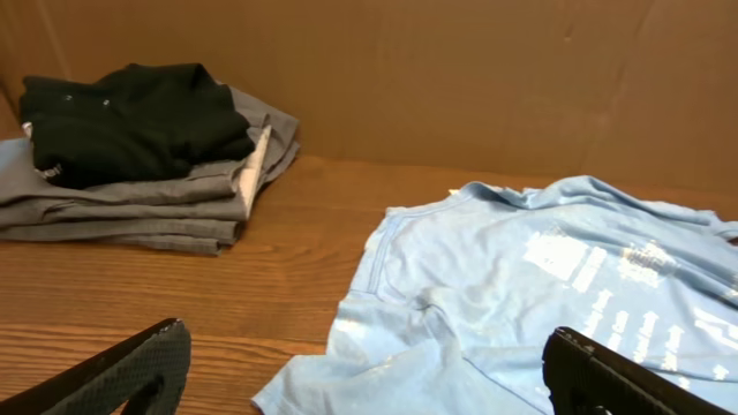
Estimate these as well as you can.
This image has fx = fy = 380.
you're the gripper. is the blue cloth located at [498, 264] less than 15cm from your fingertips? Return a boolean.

False

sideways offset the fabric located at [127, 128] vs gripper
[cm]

Left 25.1cm

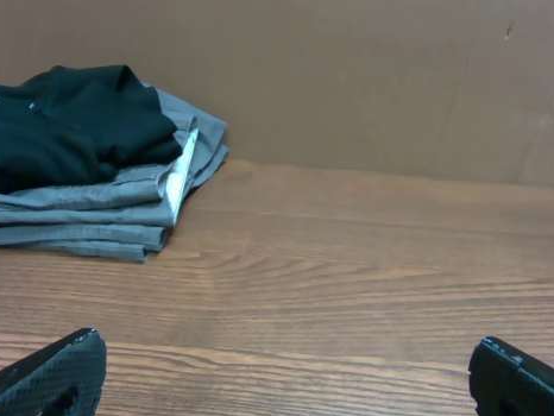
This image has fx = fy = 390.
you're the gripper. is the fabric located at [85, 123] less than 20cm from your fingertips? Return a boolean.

False

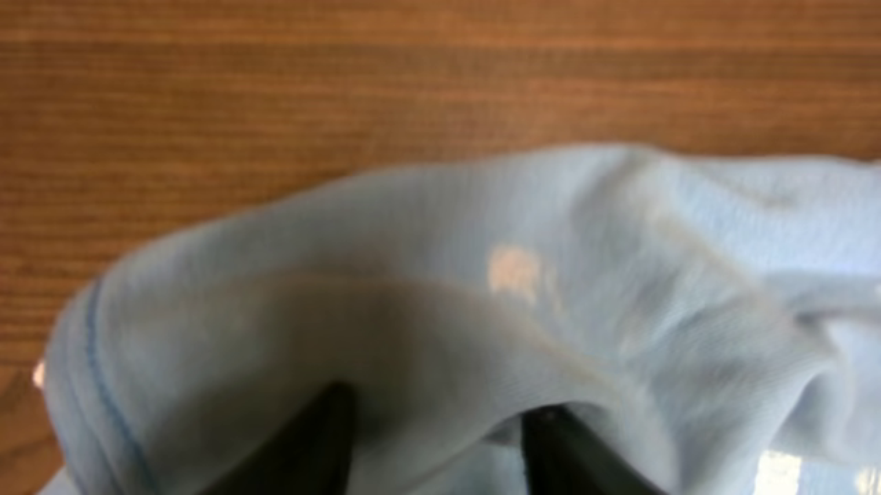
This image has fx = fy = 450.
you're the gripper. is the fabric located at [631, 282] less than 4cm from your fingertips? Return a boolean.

False

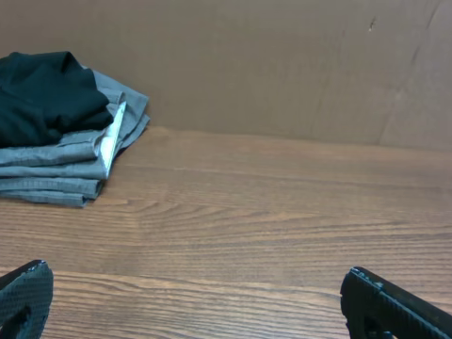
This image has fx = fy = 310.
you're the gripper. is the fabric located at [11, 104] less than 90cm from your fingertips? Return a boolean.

True

